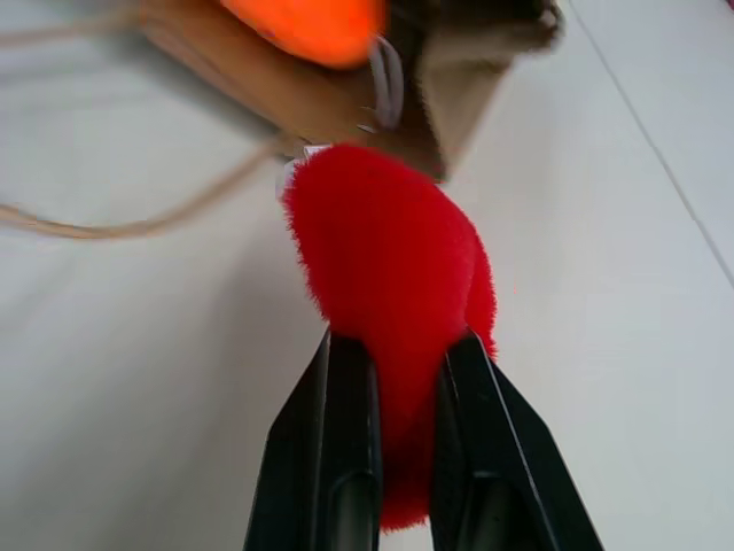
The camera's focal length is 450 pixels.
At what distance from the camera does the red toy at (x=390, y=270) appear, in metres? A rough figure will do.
Roughly 0.07 metres.

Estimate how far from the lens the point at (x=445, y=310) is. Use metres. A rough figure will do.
Roughly 0.07 metres.

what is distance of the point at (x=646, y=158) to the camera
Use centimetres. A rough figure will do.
Roughly 30 centimetres.

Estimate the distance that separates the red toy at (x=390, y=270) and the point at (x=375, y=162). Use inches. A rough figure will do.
Roughly 1 inch.

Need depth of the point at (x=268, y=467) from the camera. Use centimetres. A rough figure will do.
Roughly 6 centimetres.

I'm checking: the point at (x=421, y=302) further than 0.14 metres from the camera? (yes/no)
No.

